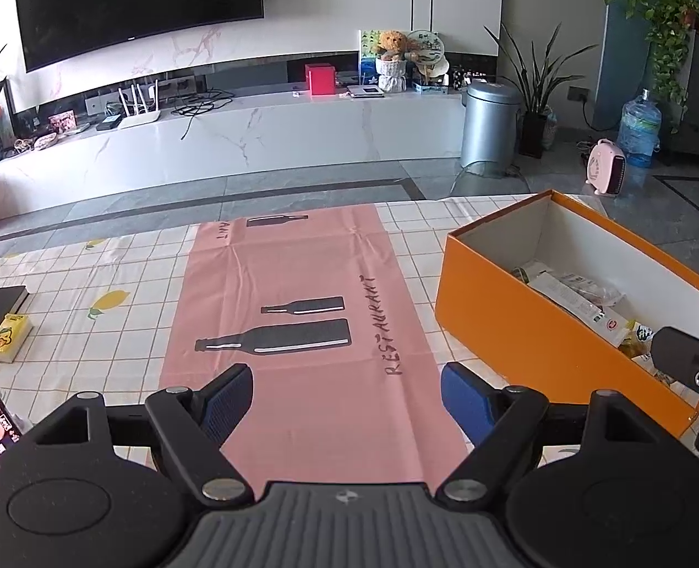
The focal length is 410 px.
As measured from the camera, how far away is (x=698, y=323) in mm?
361

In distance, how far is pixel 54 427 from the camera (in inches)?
2.84

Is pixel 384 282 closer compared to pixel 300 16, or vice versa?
pixel 384 282

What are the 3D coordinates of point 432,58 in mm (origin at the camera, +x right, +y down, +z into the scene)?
(407, -1097, 1759)

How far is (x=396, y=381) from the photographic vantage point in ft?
1.34

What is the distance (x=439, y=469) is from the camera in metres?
0.33

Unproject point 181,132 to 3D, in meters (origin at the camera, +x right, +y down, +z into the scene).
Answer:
(-0.735, -0.658, 1.602)

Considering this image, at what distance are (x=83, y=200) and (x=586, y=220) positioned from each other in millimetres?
2032

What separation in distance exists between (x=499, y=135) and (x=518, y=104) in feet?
0.56

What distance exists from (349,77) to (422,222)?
5.056 feet

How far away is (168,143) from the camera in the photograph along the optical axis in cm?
161.8

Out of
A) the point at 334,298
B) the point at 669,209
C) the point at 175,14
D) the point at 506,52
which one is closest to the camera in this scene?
the point at 334,298

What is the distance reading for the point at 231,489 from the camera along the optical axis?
0.06 m

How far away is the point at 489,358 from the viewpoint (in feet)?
1.36

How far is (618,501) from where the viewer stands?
0.05m

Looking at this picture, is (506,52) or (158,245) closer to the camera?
(158,245)

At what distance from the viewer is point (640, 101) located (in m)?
1.85

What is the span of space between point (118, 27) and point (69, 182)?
2.525 feet

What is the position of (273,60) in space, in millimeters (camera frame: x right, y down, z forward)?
(-368, -1079, 1754)

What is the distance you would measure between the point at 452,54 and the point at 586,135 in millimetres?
1109

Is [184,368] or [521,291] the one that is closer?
[521,291]

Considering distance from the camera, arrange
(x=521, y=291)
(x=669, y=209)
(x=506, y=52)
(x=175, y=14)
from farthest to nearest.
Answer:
(x=506, y=52) → (x=669, y=209) → (x=175, y=14) → (x=521, y=291)

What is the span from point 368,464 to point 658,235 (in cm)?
174.6
